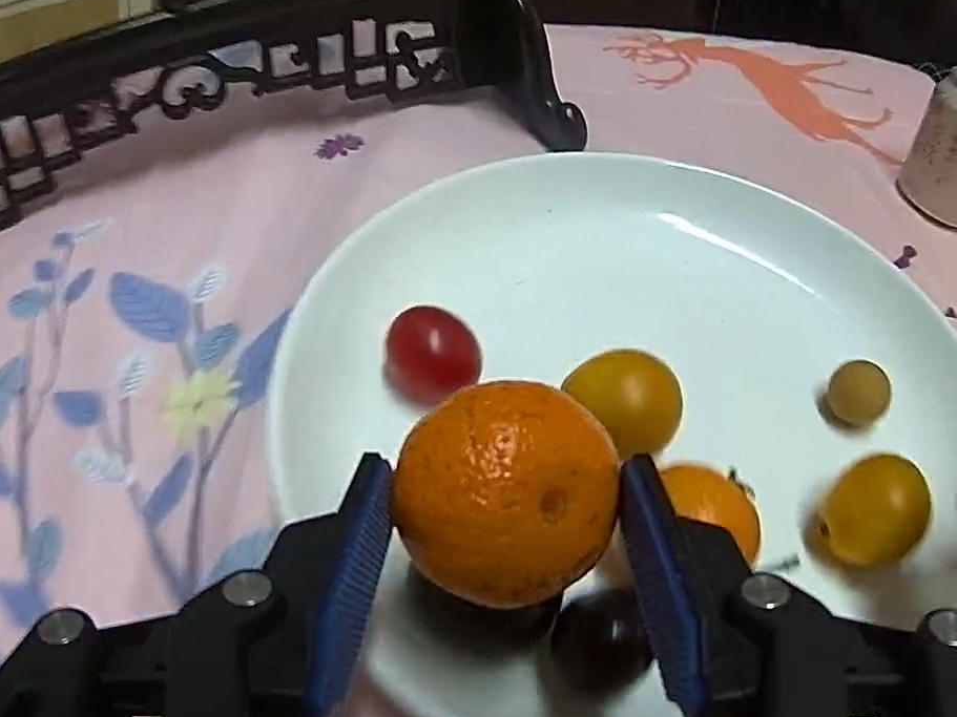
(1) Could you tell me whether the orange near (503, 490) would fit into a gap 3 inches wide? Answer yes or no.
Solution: Yes.
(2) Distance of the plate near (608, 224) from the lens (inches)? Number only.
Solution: 11.0
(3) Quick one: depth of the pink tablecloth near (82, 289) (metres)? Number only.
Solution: 0.242
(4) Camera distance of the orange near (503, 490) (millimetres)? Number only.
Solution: 106
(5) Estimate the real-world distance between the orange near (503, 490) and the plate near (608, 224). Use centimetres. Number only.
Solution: 19.2
